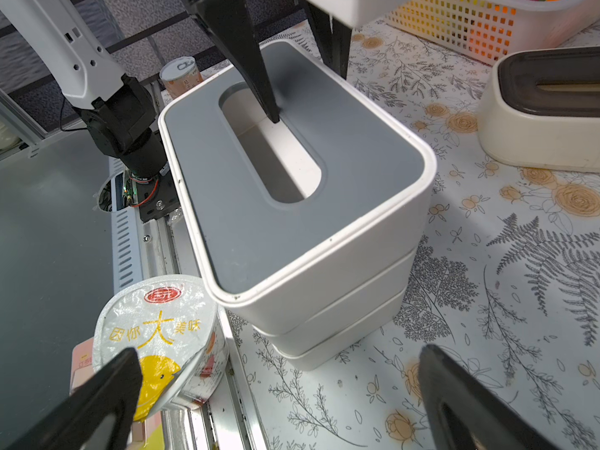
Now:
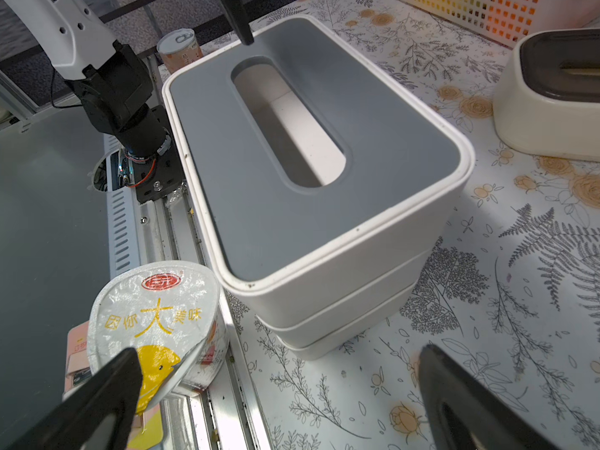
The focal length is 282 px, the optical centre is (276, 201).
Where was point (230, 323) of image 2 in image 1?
[230, 336]
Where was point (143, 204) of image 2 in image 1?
[146, 223]
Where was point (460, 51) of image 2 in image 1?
[445, 71]
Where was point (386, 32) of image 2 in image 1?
[376, 55]
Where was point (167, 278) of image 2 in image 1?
[168, 291]
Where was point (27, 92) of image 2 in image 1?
[37, 119]
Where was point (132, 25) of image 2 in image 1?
[136, 54]
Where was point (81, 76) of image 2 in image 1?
[90, 107]
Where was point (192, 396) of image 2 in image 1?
[193, 408]
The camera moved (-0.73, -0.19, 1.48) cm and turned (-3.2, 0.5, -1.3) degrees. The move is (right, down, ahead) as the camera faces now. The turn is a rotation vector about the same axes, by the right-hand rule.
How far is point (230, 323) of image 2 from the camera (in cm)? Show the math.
In image 1: (230, 336)
Lens distortion: small, but non-square pixels can throw off triangulation
Depth ~ 28.6 cm
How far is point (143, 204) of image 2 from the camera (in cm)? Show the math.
In image 1: (146, 223)
Lens distortion: small
Corrected for the turn = (146, 223) rotated by (3.2, -0.5, 1.3) degrees = (143, 204)
Shift in x = 143 - 143 = 0 px, too small to triangulate
Depth ~ 40.1 cm
